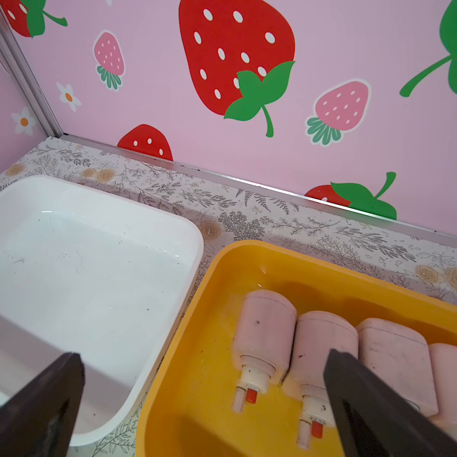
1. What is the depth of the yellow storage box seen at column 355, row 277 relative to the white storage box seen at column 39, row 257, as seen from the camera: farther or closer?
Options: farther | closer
closer
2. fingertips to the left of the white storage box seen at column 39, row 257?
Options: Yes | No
No
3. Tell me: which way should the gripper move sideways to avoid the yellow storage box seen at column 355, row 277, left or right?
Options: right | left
left
